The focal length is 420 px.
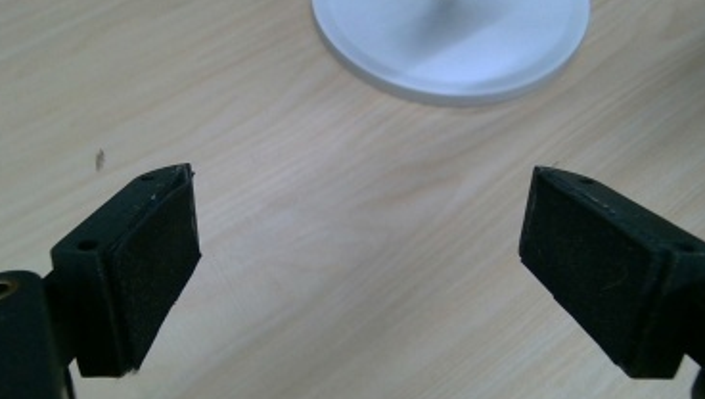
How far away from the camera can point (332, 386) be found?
207 millimetres

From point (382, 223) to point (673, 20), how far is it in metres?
0.280

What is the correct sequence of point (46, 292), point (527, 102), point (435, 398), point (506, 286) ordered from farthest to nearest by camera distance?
point (527, 102), point (506, 286), point (435, 398), point (46, 292)

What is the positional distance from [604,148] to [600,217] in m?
0.227

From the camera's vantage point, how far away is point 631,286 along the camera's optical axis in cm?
7.5

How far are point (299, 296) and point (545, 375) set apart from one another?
13.2 centimetres

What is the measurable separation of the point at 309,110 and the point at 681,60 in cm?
26.8

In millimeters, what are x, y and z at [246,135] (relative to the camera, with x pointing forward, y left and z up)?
(273, 71, 43)

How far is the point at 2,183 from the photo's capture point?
0.254 metres

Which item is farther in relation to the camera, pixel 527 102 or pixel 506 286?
pixel 527 102

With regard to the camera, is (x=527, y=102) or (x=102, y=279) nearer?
(x=102, y=279)

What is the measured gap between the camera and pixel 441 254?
0.795 feet

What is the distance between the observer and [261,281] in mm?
233

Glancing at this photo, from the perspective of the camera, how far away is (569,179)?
93mm

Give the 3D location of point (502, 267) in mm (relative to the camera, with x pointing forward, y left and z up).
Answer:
(240, -84, -38)

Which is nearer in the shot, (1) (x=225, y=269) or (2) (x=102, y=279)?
(2) (x=102, y=279)

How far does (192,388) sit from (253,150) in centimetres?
14.3

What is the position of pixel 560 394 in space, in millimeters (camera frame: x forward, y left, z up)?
(213, -103, -96)

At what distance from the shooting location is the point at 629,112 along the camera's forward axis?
0.286 meters

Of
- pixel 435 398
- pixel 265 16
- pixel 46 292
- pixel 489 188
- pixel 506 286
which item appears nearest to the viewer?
pixel 46 292

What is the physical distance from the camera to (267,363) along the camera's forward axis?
0.706 feet

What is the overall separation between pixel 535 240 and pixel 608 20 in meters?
0.308

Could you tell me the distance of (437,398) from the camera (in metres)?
0.212
